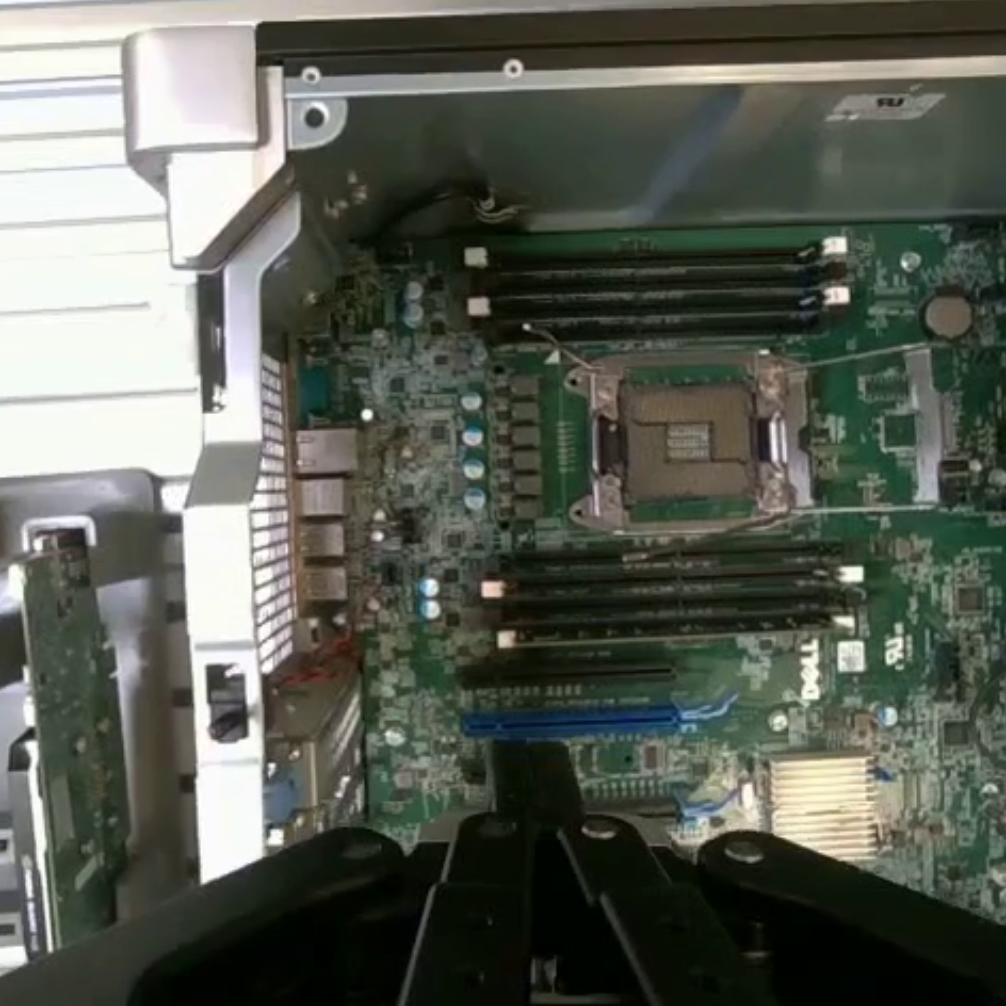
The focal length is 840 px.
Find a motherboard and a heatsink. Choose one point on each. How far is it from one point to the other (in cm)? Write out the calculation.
Motherboard: pixel (659, 499), depth ≈ 35.2 cm
Heatsink: pixel (823, 791), depth ≈ 35.4 cm
Gap in the image plane ≈ 14.3 cm
Depth gap = 35.4 - 35.2 = 0.2 cm
Distance = sqrt(gap in the image plane^2 + depth gap^2) = sqrt(14.3^2 + 0.2^2) = 14.3 cm
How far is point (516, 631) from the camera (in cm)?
34.3
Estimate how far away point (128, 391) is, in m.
0.38
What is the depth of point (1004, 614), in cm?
35.4
